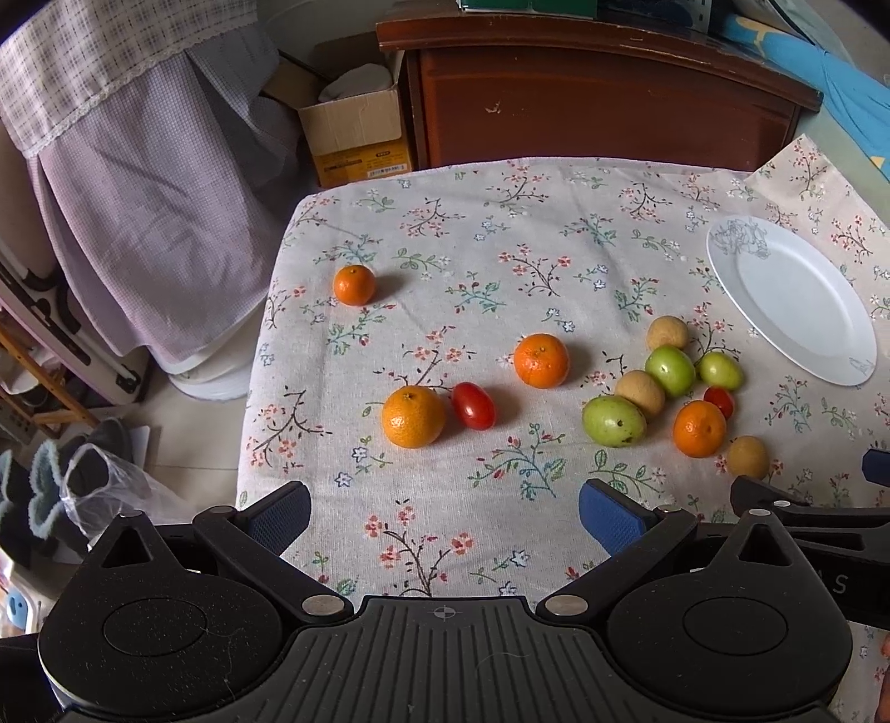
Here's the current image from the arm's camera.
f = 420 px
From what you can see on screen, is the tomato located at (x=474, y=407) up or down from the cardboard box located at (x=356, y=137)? down
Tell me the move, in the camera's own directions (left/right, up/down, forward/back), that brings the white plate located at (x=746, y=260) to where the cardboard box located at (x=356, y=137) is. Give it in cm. left by 38.7; up by 19.5; forward by 14.9
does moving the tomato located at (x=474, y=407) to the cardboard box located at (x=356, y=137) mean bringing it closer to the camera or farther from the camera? farther
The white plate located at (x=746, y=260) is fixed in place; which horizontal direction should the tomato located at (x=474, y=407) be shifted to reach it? right
